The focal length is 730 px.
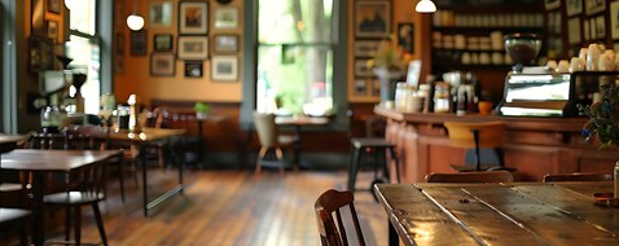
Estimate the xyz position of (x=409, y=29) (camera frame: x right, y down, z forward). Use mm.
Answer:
(1484, -1389, 10675)

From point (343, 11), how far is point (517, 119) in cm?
583

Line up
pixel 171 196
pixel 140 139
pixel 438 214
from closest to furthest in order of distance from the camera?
pixel 438 214 → pixel 140 139 → pixel 171 196

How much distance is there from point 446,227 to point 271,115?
7.66m

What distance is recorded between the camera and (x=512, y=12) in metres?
10.0

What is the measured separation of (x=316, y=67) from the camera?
36.1ft

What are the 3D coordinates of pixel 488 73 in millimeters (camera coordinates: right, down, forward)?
(2553, -710, 10242)

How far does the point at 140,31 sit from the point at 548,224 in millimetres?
9414

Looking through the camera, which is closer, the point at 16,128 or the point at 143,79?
the point at 16,128

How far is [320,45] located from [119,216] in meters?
5.10

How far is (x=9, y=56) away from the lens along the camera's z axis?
714 centimetres

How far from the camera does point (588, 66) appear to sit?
524 cm

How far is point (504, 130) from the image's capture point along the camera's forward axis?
536 cm

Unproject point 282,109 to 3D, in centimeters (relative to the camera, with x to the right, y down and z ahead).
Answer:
(-40, -21, 1109)

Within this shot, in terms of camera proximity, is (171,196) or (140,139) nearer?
(140,139)

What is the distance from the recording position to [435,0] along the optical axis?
10.0m

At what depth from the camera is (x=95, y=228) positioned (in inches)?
239

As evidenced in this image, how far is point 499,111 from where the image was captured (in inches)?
221

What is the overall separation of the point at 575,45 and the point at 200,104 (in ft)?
17.0

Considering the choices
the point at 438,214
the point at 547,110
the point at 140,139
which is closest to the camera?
the point at 438,214

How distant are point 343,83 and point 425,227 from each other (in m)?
8.71

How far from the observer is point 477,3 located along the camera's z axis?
9969 mm

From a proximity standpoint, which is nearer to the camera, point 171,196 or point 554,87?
point 554,87
